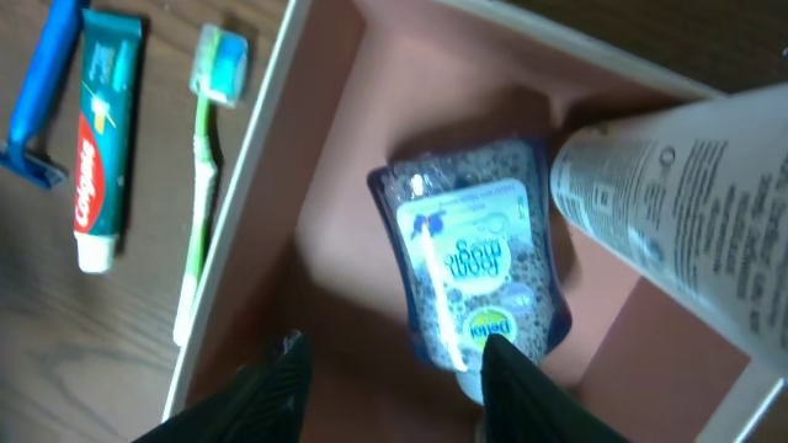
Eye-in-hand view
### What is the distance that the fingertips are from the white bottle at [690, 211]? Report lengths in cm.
7.5 centimetres

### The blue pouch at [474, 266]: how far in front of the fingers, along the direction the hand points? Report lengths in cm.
7.9 centimetres

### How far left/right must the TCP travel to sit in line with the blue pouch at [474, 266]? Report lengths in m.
Right 0.036 metres

